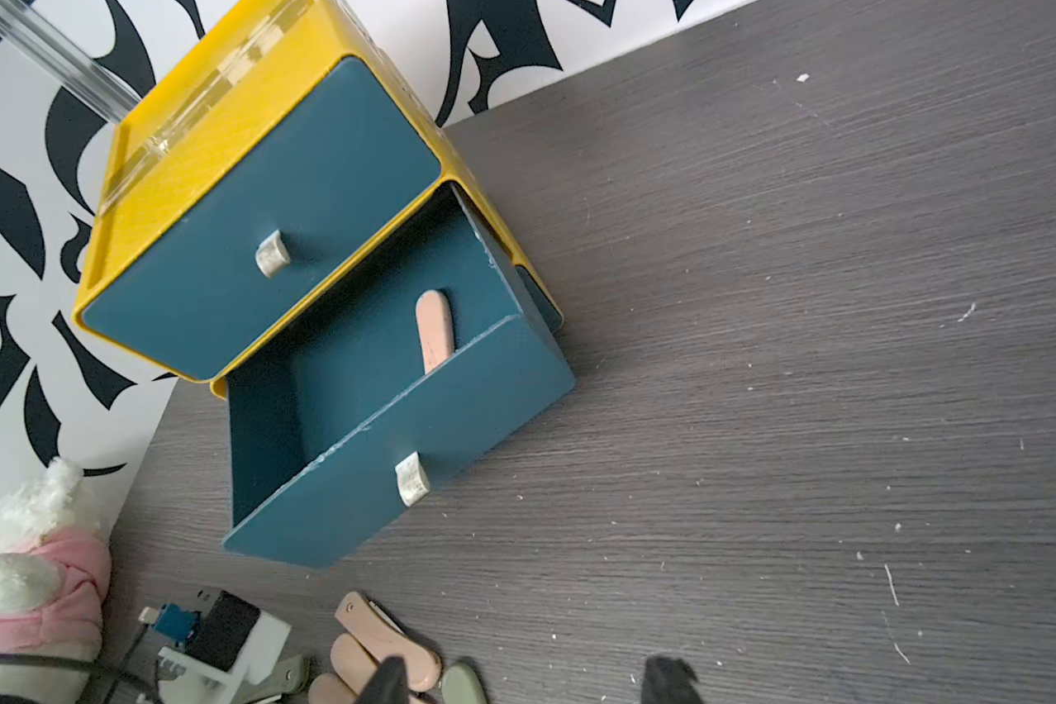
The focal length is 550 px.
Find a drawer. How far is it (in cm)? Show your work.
Pixel: (344, 164)
Edges: (145, 356), (400, 110)
Size in the image = √((400 − 145)² + (356 − 110)²) = 354 px
Actual size ≈ 17.8 cm
Distance from the camera = focal length × actual size ÷ size in the image = 550 × 17.8 ÷ 354 = 27.7 cm
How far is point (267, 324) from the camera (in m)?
0.305
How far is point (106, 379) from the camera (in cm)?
67.3
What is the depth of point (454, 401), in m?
0.266
